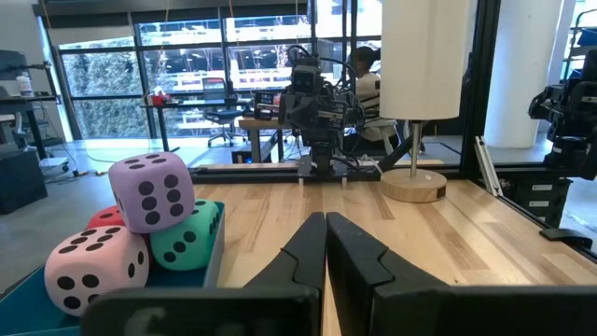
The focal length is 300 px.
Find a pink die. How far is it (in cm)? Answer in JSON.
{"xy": [96, 264], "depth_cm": 32.0}
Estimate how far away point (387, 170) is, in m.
0.750
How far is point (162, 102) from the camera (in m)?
4.498
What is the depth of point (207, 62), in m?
4.478
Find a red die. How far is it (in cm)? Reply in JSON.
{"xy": [108, 217], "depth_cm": 40.6}
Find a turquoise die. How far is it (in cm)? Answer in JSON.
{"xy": [181, 243], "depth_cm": 40.2}
